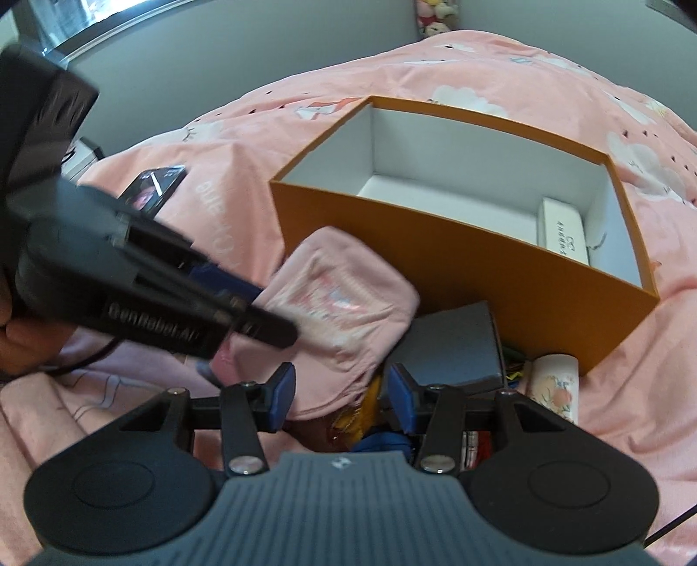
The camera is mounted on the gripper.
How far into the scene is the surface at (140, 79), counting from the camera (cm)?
87.9 centimetres.
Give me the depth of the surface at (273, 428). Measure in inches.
3.5 inches.
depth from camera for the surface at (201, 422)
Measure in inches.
3.2 inches.
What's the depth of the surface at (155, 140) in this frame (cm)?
41.9 centimetres.
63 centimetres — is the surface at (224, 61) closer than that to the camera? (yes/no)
No.
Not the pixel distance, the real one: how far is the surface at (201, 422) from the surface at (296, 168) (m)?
0.226 metres.
